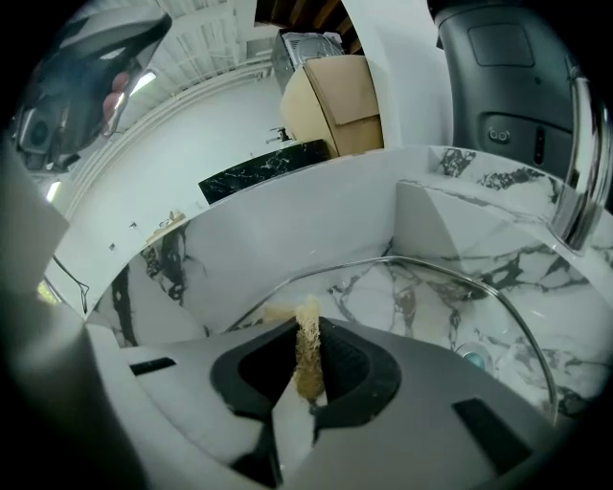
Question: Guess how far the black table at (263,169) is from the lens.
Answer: I'd estimate 488 mm.

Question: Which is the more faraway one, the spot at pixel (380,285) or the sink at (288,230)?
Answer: The spot at pixel (380,285) is further away.

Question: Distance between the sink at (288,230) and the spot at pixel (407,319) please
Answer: Straight line: 176 mm.

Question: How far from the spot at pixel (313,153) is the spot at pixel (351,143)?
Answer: Around 152 mm, point to point.

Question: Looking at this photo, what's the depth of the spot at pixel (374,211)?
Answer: The spot at pixel (374,211) sits about 172 mm away.

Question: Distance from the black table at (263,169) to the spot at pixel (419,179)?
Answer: Roughly 498 mm.

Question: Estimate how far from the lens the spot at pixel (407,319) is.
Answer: 145 mm or so.

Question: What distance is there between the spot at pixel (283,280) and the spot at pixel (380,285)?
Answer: Best guess: 139 mm.

